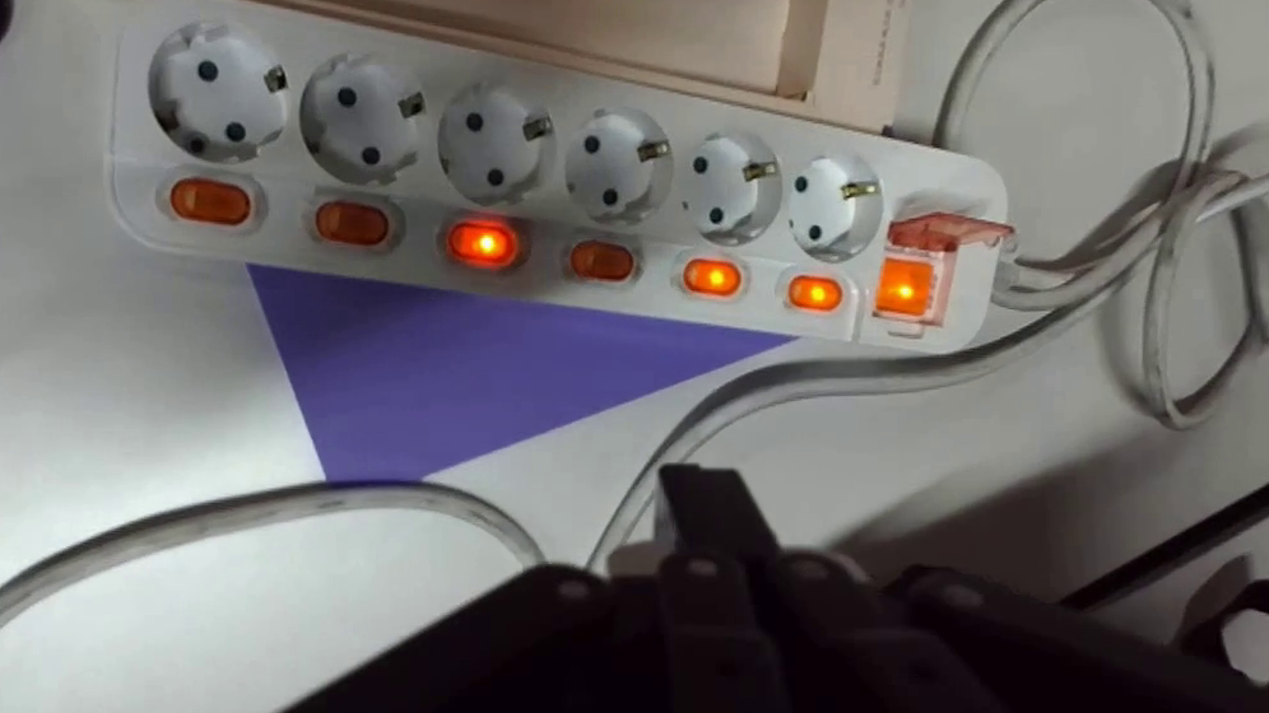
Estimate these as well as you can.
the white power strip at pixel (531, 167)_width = 74 mm
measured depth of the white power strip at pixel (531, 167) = 317 mm
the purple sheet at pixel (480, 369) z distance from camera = 352 mm
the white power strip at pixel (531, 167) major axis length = 312 mm
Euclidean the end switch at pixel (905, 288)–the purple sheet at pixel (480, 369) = 162 mm
